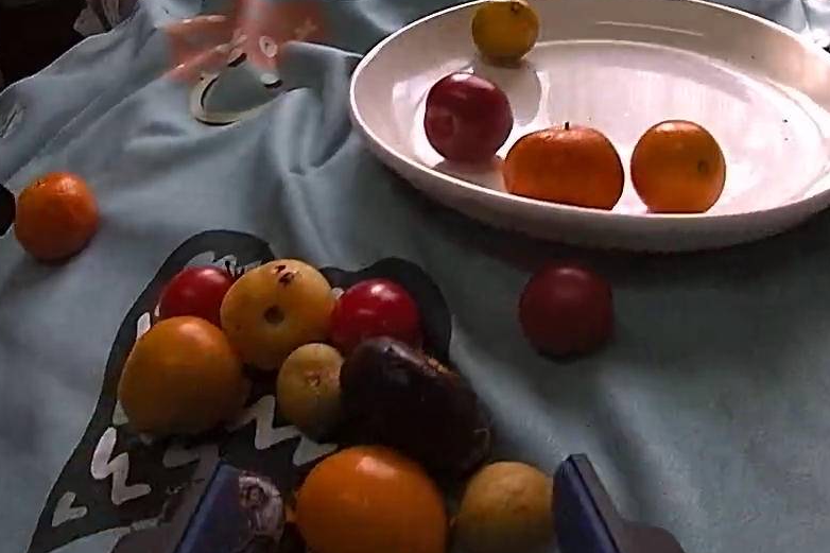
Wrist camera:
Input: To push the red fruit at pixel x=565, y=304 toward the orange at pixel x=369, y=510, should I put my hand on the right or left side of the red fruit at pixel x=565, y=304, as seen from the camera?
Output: Right.
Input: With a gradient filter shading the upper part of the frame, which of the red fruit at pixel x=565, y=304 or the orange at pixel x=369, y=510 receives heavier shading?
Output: The red fruit.
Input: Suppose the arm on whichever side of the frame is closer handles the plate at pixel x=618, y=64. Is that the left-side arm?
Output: No.
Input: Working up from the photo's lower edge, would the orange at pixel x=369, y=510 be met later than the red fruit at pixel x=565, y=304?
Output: No.
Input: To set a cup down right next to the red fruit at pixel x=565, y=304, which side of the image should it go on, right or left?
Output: Right.
